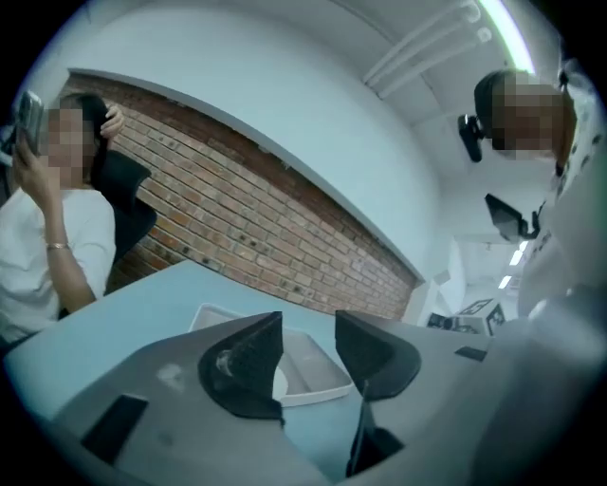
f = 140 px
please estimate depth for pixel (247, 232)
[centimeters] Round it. Approximately 69cm.
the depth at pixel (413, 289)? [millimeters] Approximately 1494mm.
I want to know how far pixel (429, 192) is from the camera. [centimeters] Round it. Approximately 139cm.
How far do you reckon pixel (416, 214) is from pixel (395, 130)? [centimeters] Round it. Approximately 88cm.
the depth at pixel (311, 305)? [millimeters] Approximately 866mm.
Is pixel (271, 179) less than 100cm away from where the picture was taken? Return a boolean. True
